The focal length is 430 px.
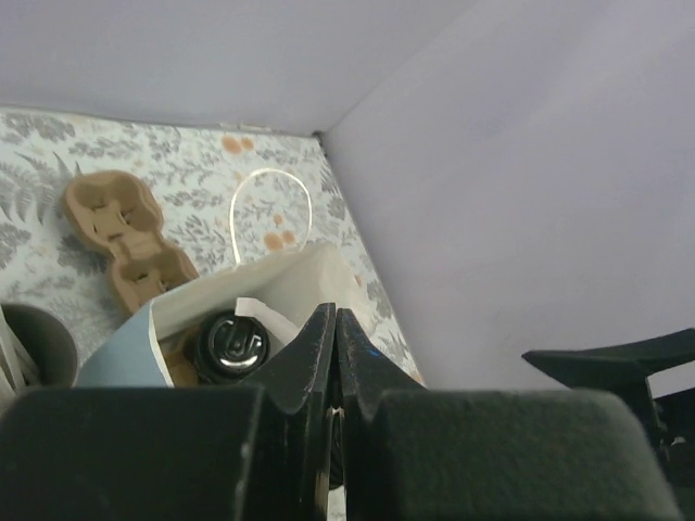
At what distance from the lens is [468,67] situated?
791 millimetres

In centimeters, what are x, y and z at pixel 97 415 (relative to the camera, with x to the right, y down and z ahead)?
(-1.8, 1.1, 3.2)

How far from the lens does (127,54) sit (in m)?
0.572

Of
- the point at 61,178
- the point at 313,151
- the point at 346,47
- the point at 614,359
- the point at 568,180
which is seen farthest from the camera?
the point at 313,151

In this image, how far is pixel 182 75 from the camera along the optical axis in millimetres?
649

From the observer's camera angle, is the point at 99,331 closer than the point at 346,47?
Yes

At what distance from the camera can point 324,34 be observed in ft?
2.294

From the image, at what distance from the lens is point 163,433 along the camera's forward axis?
31 mm

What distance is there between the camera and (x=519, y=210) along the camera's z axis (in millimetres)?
768

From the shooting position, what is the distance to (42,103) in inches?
22.89

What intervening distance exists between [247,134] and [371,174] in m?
0.288

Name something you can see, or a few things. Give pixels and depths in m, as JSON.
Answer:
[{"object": "whole brown cup tray", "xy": [125, 232], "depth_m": 0.560}]

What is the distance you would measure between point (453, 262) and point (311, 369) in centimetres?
81.2

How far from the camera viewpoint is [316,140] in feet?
3.234

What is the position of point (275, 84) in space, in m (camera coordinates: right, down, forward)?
(-0.116, -0.327, 0.769)

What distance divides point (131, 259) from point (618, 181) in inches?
28.40

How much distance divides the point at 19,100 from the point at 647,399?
775mm

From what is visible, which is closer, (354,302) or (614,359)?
(614,359)
